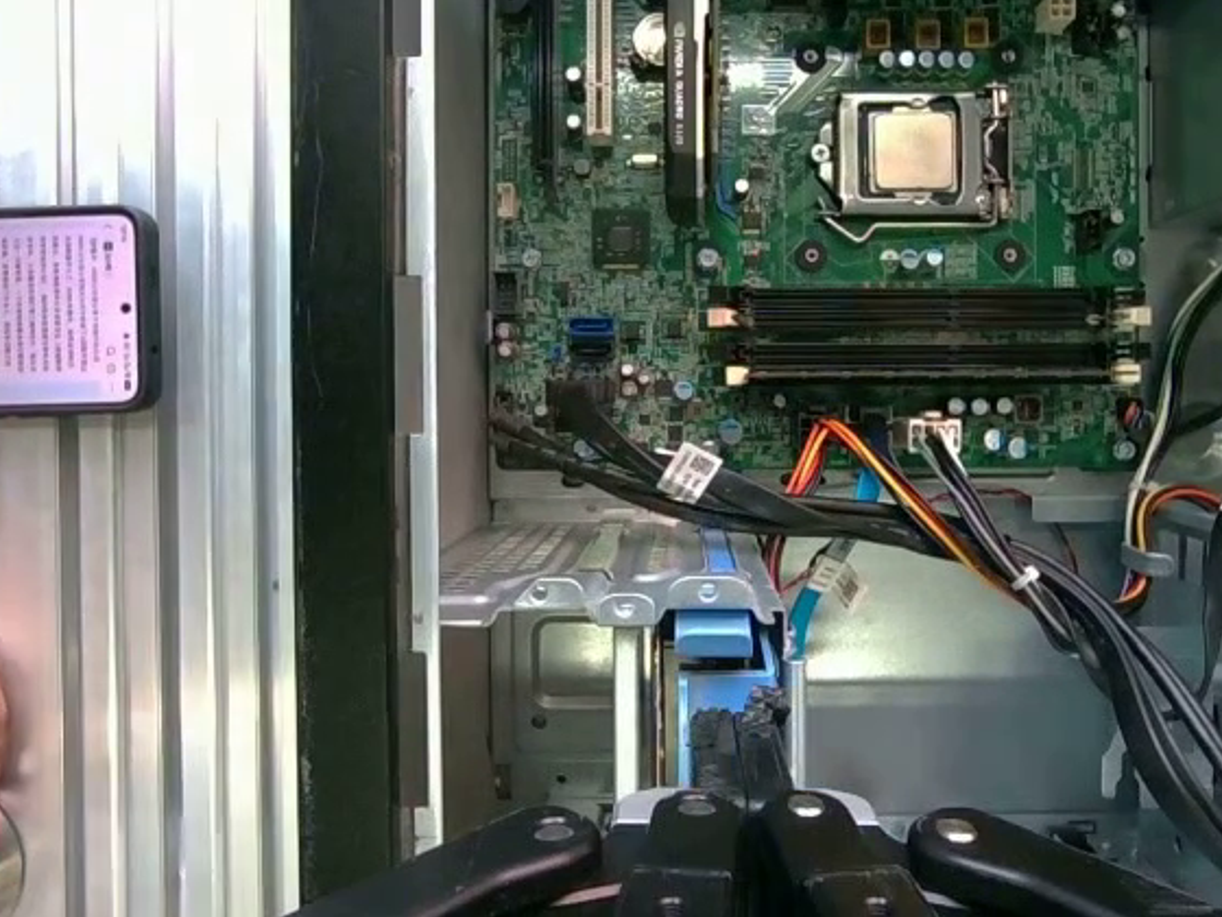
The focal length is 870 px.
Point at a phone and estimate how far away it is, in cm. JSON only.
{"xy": [62, 306], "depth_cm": 33.0}
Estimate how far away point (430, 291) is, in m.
0.174
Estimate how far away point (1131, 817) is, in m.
0.341
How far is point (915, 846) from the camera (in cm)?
10.9
